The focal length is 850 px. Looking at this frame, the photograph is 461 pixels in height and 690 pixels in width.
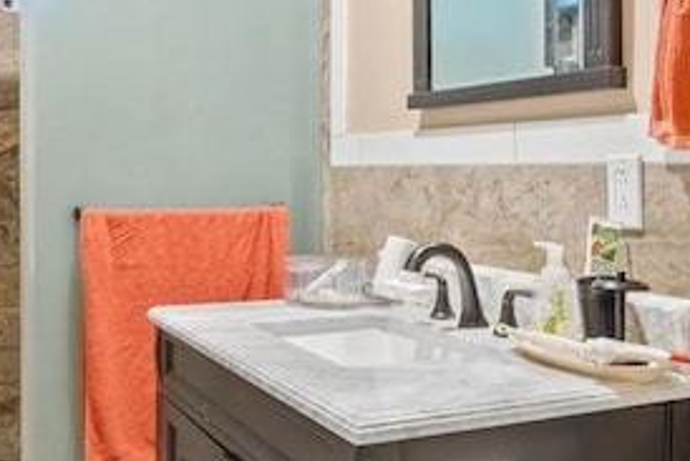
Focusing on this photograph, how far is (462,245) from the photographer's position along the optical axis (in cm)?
175

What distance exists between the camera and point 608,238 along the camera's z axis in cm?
134

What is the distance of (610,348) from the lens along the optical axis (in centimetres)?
121

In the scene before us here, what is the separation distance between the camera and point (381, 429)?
3.25 ft

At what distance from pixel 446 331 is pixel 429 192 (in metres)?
0.39

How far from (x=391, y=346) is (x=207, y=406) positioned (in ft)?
1.12

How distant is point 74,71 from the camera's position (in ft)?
6.50

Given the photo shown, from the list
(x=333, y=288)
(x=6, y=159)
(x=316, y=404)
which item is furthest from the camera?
(x=6, y=159)

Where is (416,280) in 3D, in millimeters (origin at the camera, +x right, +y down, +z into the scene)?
(141, 98, 1709)

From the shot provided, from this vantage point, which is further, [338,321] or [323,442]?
[338,321]

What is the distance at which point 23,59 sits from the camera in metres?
1.96

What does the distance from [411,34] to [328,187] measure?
0.52 meters

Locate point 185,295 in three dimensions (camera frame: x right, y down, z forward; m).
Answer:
(-0.40, 0.16, 2.08)

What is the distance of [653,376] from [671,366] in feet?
0.11

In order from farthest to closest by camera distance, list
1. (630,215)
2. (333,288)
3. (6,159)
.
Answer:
(6,159), (333,288), (630,215)

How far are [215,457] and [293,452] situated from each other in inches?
13.7

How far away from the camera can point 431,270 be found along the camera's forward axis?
5.48 feet

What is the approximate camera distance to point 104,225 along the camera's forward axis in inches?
78.4

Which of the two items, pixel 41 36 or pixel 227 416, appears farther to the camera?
pixel 41 36

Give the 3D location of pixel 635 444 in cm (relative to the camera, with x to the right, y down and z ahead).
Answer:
(39, 29, 118)

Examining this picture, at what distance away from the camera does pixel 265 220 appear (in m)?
2.16

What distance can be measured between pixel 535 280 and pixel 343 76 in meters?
0.89
